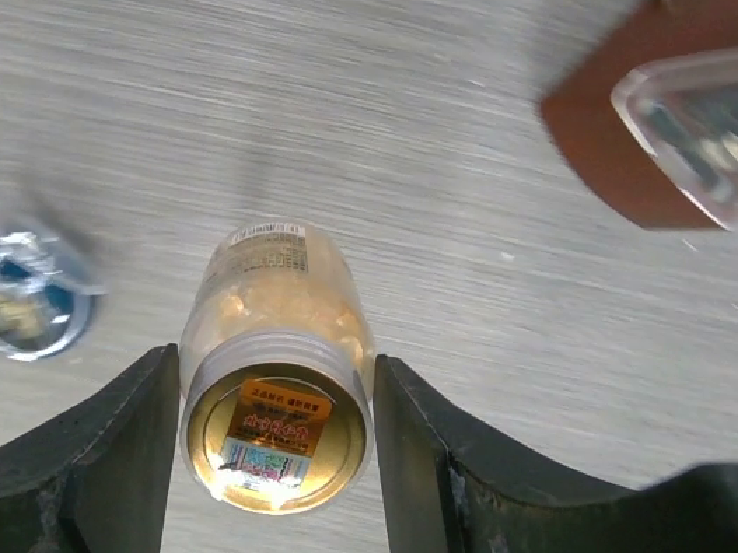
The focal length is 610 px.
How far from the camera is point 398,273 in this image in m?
0.332

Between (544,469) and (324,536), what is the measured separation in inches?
12.54

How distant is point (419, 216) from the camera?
32.6cm

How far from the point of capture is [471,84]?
0.314 meters

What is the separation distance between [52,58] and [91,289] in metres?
0.121

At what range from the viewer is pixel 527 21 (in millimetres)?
310

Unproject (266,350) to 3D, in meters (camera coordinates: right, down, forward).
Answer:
(-0.021, 0.015, 0.123)

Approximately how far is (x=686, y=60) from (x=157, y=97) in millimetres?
230

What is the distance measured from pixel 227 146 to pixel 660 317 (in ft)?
0.822

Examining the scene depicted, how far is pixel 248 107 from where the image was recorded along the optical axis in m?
0.305

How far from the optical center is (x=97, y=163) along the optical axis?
303mm

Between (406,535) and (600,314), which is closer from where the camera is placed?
(406,535)

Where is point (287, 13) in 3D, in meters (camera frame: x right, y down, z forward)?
(-0.041, -0.129, 0.297)

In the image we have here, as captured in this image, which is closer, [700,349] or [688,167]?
[688,167]

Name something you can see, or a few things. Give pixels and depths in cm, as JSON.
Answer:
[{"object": "amber bottle", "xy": [277, 312], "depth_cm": 13.3}]

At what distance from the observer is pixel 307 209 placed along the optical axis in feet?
1.048

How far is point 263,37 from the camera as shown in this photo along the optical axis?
29.9cm

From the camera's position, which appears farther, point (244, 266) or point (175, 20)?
point (175, 20)
